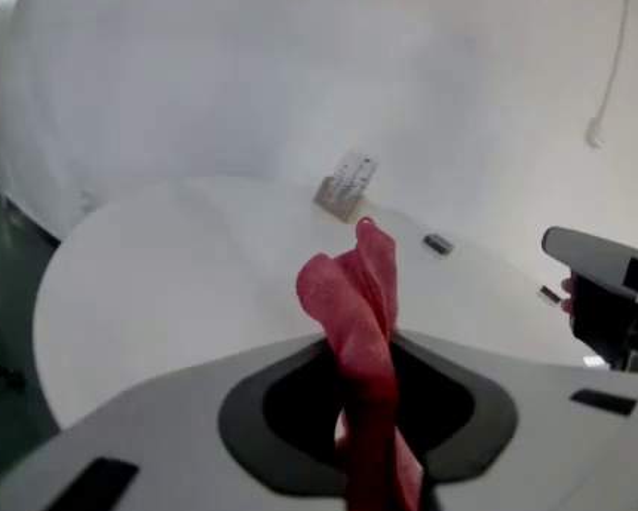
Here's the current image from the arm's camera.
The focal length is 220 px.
point (183, 164) range from camera (metres)	0.599
depth of point (276, 187) (metres)	0.495
point (416, 97) camera distance (metres)	0.438
range to point (254, 245) (metres)	0.306
point (319, 170) depth (metres)	0.570
